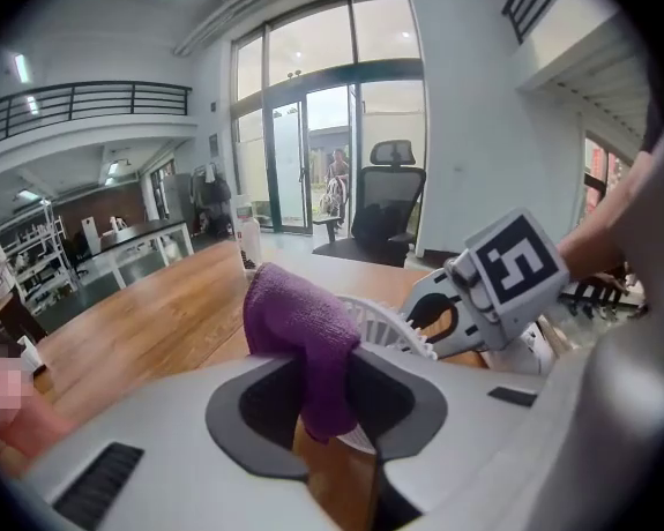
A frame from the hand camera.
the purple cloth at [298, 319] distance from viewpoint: 91mm.
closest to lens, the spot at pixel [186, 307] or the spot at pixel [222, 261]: The spot at pixel [186, 307].
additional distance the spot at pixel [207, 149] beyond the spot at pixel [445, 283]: 2521mm.
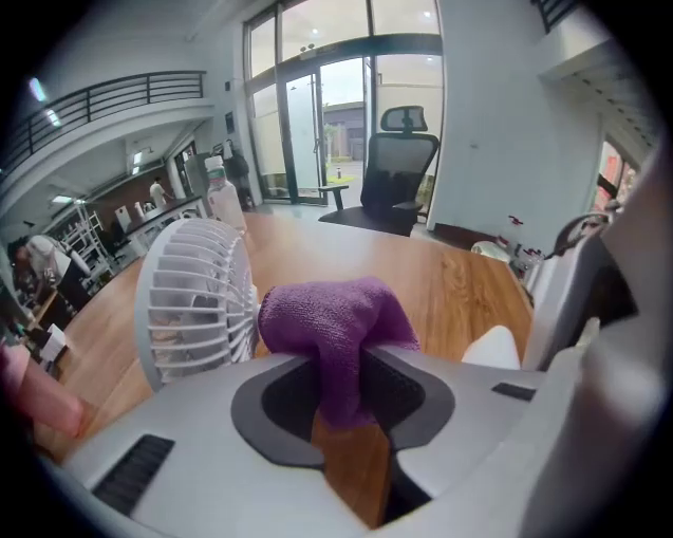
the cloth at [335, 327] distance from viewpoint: 87mm.
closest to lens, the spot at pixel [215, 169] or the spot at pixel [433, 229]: The spot at pixel [215, 169].
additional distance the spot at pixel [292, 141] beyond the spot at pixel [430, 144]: 1658mm.
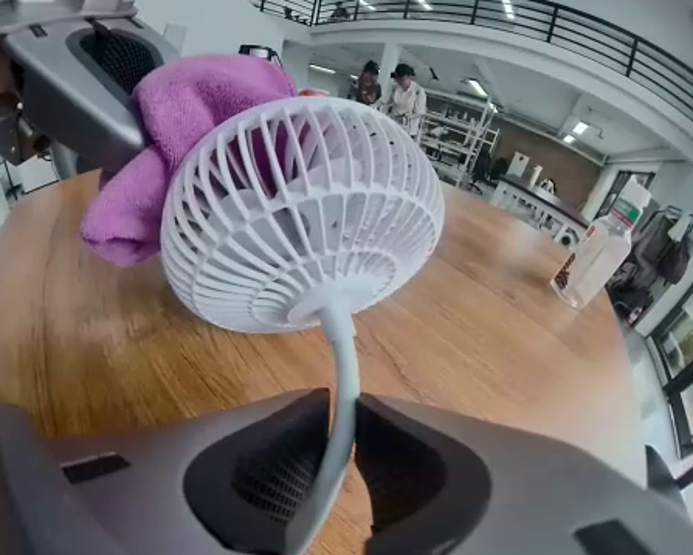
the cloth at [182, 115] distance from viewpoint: 68mm.
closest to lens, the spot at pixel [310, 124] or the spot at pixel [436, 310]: The spot at pixel [310, 124].
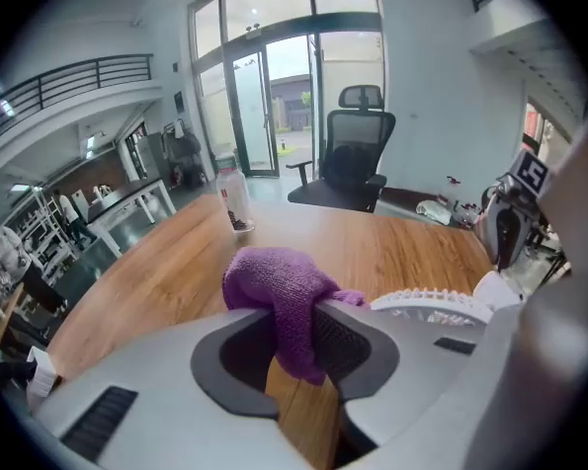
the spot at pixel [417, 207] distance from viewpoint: 1762mm.
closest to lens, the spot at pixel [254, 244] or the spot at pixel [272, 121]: The spot at pixel [254, 244].
